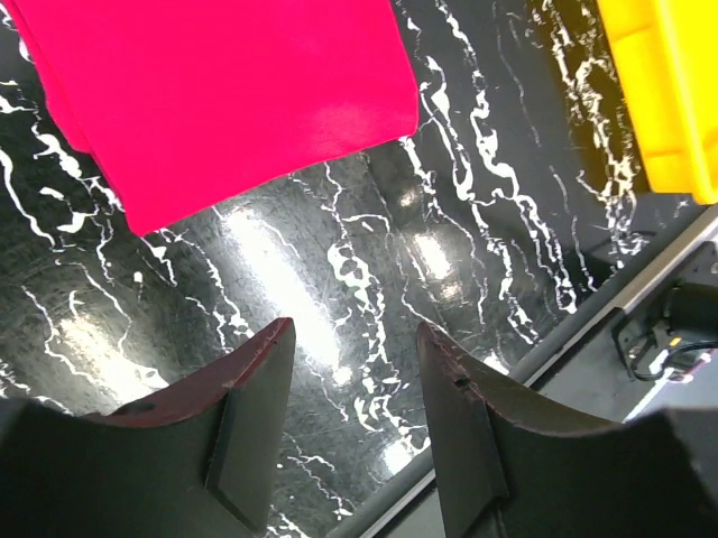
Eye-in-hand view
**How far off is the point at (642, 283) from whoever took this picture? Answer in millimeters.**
Approximately 492 mm.

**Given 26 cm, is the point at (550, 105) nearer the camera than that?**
No.

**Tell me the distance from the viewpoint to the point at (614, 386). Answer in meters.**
0.489 m.

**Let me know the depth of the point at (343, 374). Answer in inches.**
Somewhere near 13.8 in.

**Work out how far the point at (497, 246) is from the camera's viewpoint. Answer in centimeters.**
Estimated at 40.3 cm.

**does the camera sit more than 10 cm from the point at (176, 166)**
Yes.

